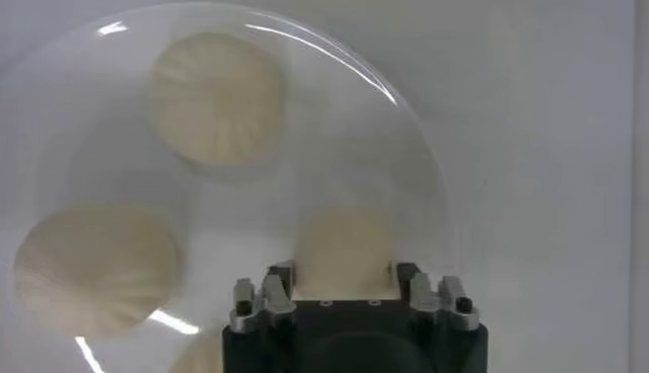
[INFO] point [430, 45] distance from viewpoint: 9.8 inches
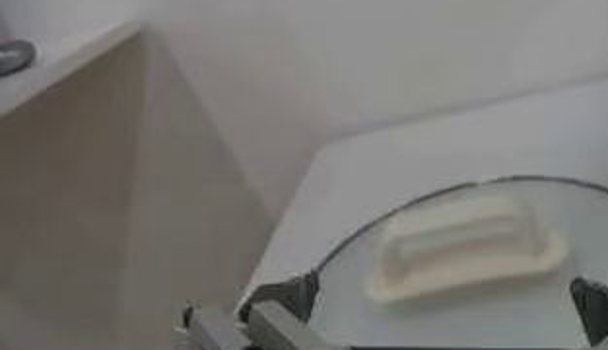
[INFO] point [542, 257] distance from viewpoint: 15.6 inches
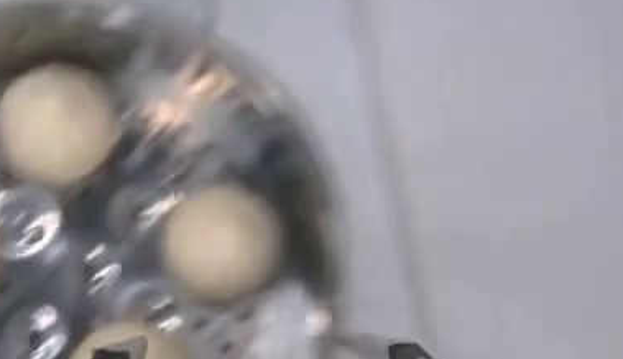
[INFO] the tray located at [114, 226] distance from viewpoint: 13.9 inches
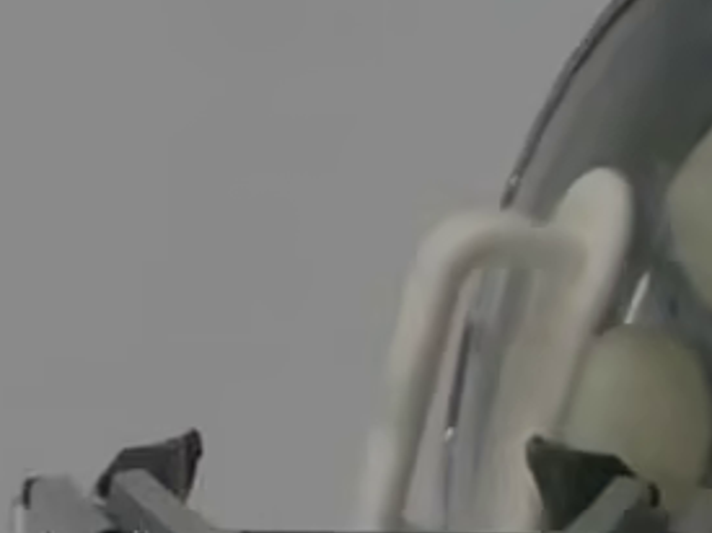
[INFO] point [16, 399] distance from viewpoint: 21.9 inches
